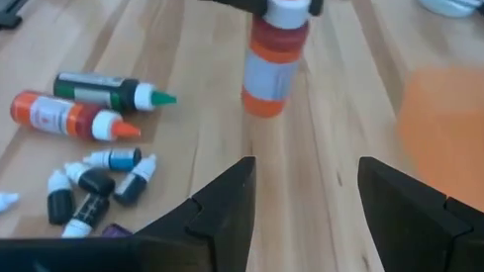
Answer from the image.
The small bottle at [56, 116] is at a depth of 292 millimetres.
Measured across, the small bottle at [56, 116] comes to 30 millimetres.
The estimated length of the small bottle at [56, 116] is 120 millimetres.
